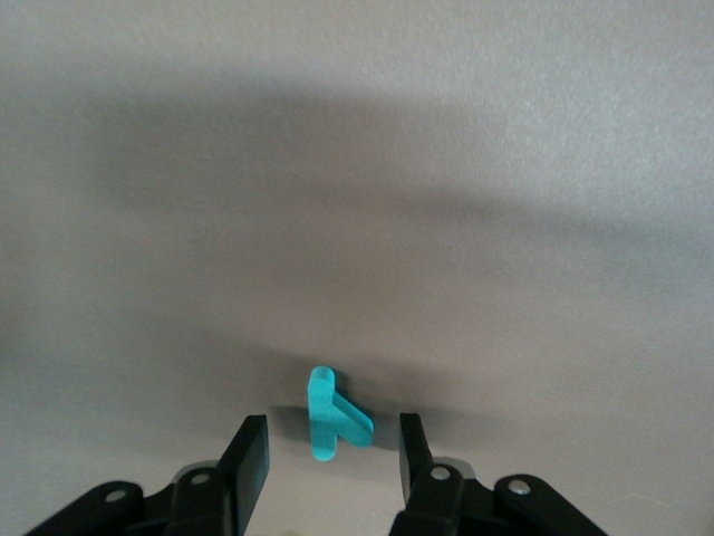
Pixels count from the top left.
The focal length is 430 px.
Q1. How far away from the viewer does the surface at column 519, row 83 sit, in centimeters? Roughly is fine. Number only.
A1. 12

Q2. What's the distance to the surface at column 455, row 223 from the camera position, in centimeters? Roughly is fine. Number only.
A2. 13

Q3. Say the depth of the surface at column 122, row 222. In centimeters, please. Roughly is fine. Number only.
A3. 14

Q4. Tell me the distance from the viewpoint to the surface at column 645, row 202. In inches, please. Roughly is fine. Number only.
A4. 5

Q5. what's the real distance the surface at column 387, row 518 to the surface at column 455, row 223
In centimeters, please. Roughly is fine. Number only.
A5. 13

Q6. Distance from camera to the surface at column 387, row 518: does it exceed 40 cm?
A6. No.

